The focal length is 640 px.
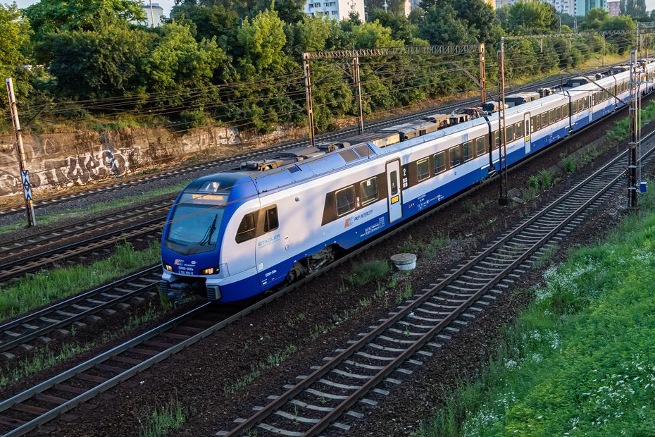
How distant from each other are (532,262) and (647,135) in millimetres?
21935

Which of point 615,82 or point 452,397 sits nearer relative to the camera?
point 452,397

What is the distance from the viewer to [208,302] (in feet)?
46.5

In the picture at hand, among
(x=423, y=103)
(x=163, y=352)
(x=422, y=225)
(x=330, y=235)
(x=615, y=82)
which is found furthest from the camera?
(x=423, y=103)

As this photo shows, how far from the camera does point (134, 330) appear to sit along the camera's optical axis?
14363 mm

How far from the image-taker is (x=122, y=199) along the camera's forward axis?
94.5 ft

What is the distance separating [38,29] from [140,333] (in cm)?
3377

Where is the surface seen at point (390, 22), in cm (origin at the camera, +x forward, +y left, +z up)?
(5979, -603, 1852)

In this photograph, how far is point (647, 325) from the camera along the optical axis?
1013 cm

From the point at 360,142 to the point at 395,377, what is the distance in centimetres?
903

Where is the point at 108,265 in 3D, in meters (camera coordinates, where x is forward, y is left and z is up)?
(18.72, 6.00, -1.29)

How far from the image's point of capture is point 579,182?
25.2 metres

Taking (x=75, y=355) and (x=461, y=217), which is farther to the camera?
(x=461, y=217)

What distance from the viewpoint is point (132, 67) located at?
37149 mm

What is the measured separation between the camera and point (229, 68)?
41.9 metres

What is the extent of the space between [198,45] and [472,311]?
1292 inches

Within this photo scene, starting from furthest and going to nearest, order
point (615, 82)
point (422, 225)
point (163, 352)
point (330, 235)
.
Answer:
point (615, 82), point (422, 225), point (330, 235), point (163, 352)

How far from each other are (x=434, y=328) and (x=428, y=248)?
19.5 feet

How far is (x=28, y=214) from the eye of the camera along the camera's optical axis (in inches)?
970

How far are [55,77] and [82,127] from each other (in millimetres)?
5212

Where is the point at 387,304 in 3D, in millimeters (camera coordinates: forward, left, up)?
(14684, -1411, -1976)

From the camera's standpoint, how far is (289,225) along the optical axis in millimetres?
15213

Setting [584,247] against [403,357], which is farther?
[584,247]
